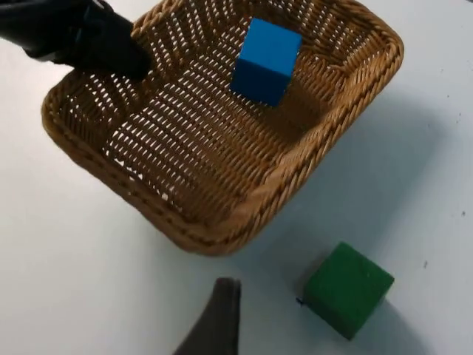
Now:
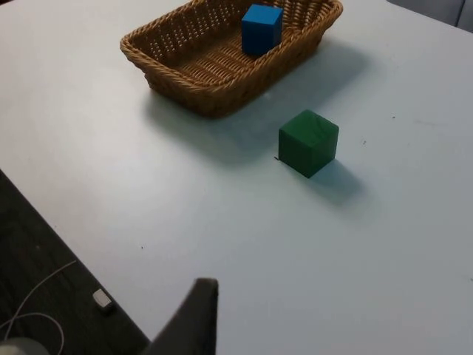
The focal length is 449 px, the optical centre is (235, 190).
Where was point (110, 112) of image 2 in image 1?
[61, 223]
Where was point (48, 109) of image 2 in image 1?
out of view
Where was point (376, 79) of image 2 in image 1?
[432, 138]
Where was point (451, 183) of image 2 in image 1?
out of view
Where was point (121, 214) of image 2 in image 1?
out of view
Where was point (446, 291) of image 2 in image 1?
out of view
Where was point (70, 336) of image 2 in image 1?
out of view
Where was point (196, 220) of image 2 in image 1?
out of view
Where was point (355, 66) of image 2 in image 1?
[400, 114]
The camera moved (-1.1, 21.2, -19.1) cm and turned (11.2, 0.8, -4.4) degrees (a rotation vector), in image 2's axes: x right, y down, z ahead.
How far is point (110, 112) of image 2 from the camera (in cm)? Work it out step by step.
Same point in image 1: (61, 223)
Lens distortion: small
Without the rotation = (61, 223) rotated by (-11.2, -0.8, 4.4) degrees = (43, 300)
Shift in y = 300 − 112 = 188 px
Pixels from centre = 300 − 190 = 110 px
Depth = (focal length × move down − pixels from centre × move ahead) / shift = (449 × 21.2 − 110 × (-19.1)) / 188 = (9518.8 − (-2101)) / 188 = 11619.8 / 188 = 61.8 cm
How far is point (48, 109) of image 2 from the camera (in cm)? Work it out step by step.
Same point in image 1: out of view, so can't triangulate
Estimated depth ≈ 63.1 cm
